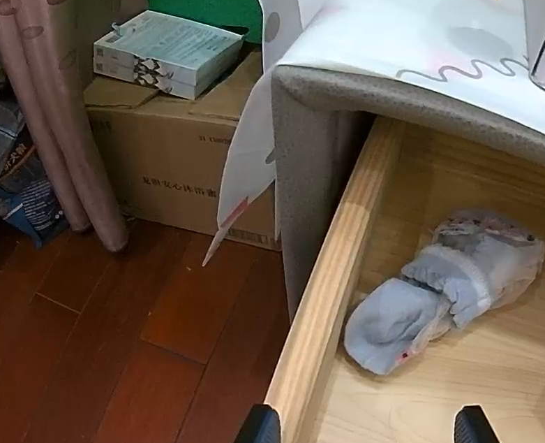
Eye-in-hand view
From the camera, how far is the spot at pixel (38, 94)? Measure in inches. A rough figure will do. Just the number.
16
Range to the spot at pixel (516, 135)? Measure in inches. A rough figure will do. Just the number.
5
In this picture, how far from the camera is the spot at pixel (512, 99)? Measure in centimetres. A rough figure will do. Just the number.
13
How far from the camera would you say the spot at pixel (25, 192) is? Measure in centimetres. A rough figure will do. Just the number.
62
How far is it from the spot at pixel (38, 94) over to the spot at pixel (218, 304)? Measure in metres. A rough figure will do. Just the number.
0.37
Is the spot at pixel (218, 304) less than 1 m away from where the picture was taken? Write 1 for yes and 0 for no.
1
